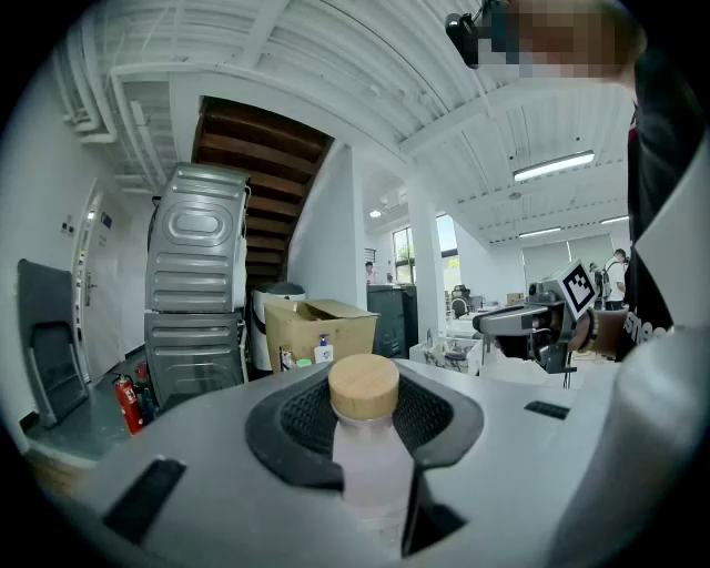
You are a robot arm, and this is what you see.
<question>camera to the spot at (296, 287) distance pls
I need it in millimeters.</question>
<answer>1713 mm.</answer>
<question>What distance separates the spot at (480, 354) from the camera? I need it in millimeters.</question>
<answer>1121 mm.</answer>
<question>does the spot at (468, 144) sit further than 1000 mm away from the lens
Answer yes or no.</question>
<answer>Yes.</answer>
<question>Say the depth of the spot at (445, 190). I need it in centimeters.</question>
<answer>247.3 cm.</answer>
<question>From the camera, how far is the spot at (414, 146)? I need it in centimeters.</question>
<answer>146.5 cm.</answer>
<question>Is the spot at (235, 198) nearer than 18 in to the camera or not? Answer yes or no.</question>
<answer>No.</answer>
